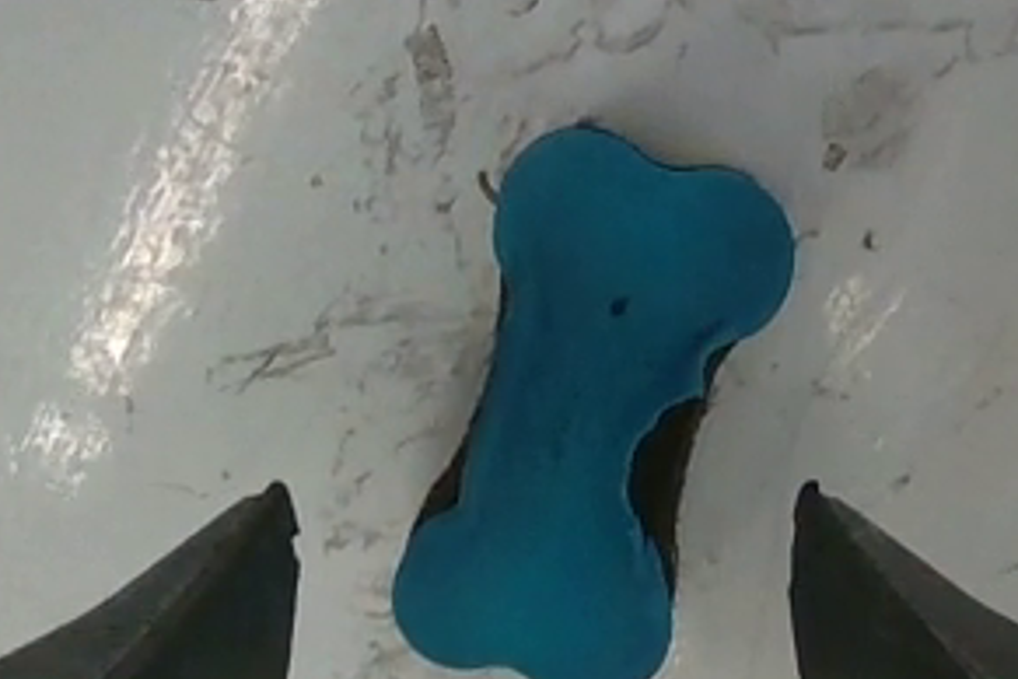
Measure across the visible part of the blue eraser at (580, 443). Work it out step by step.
Physical size ≈ 6.9 cm
Edges: (512, 665), (666, 166)
Apparent size = √((666 - 512)² + (665 - 166)²) = 522 px
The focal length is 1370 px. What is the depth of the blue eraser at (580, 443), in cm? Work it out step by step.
Depth = focal length × physical size / apparent size = 1370 × 6.9 / 522 = 18.1 cm
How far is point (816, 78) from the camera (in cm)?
18.4
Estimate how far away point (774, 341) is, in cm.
19.2
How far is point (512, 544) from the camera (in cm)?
17.7
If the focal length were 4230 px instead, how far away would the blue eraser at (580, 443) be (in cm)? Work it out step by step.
Depth = focal length × physical size / apparent size = 4230 × 6.9 / 522 = 55.9 cm
